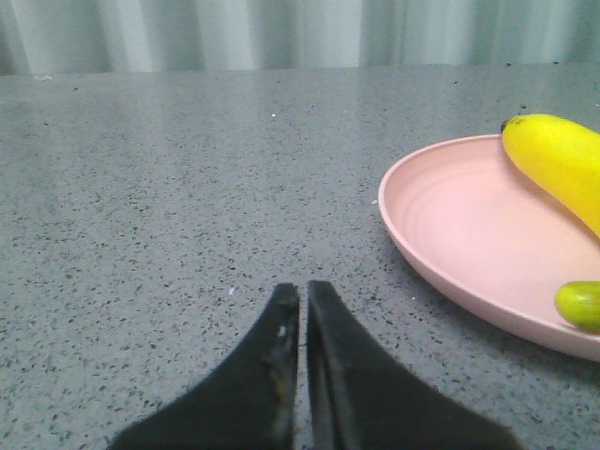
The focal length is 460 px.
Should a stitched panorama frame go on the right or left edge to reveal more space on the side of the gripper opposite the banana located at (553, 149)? left
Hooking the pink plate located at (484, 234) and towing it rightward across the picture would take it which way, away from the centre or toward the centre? away from the centre
